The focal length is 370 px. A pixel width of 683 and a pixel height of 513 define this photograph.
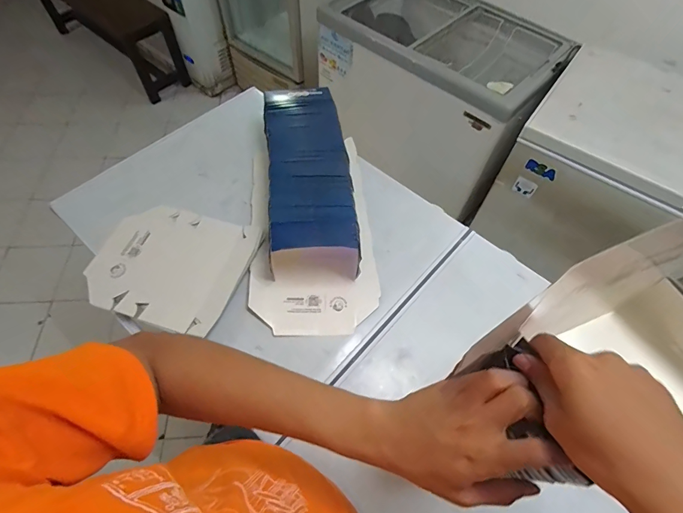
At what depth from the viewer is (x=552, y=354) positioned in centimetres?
29.4

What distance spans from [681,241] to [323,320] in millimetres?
617

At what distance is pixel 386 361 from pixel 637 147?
109.4cm

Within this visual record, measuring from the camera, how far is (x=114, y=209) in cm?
103.1

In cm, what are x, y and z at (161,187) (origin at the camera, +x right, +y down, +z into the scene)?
(-51.6, -19.7, 107.5)

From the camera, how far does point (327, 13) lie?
1530mm

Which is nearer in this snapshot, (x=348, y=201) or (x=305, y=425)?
(x=305, y=425)

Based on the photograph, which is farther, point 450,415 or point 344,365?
point 344,365

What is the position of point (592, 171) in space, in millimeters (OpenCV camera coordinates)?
(766, -258, 1143)

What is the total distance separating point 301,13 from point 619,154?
5.082 ft

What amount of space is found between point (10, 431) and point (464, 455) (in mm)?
323

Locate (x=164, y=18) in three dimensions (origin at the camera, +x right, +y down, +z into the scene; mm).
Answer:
(-1013, -1363, 2146)

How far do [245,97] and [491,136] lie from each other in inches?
35.06

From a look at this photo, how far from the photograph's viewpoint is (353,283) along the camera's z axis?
829 millimetres

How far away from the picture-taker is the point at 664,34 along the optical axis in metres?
1.360

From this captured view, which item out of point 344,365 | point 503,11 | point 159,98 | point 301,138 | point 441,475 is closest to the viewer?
point 441,475

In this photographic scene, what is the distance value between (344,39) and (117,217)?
3.717 ft

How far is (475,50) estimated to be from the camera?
5.608ft

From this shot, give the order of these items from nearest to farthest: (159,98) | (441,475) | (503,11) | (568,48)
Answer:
(441,475)
(568,48)
(503,11)
(159,98)

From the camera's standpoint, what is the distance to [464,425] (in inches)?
12.42

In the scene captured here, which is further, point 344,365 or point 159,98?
point 159,98

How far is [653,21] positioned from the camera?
1.348 metres

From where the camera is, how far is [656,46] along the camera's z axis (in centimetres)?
138.6
